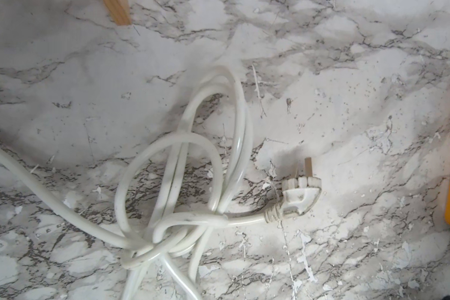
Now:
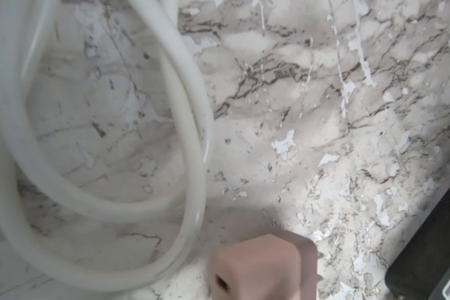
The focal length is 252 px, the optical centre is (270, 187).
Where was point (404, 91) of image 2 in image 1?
[339, 283]
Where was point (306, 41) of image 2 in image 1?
[270, 261]
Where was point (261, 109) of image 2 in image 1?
[240, 299]
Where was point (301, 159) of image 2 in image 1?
out of view
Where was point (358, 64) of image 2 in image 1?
[304, 269]
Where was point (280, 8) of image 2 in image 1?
[254, 246]
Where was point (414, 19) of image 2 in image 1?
[344, 239]
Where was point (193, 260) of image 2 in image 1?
out of view
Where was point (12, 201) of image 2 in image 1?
out of view
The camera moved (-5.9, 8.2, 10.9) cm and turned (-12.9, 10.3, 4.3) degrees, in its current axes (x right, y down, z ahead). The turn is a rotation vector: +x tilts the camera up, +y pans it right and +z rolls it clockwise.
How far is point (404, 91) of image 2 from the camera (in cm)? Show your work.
Match in image 1: (339, 283)
Lens distortion: small, but non-square pixels can throw off triangulation
Depth ~ 15.9 cm
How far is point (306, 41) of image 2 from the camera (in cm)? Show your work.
Match in image 1: (270, 261)
Lens distortion: small, but non-square pixels can throw off triangulation
Depth ~ 13.1 cm
